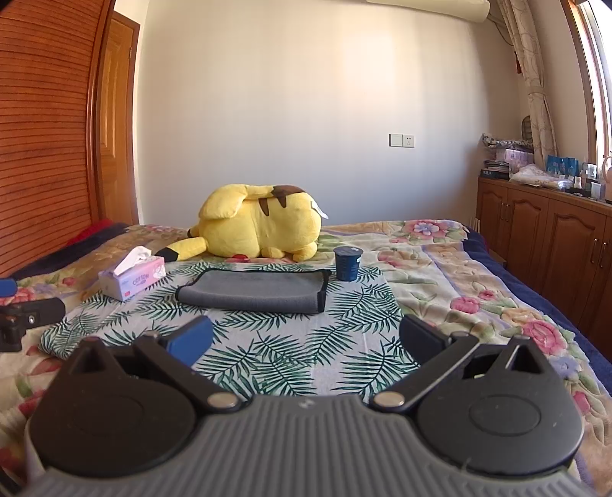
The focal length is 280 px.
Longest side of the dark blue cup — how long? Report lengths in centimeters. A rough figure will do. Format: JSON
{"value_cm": 8}

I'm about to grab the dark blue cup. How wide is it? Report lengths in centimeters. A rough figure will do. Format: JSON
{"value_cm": 5}

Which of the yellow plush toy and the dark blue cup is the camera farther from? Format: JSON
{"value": "yellow plush toy"}

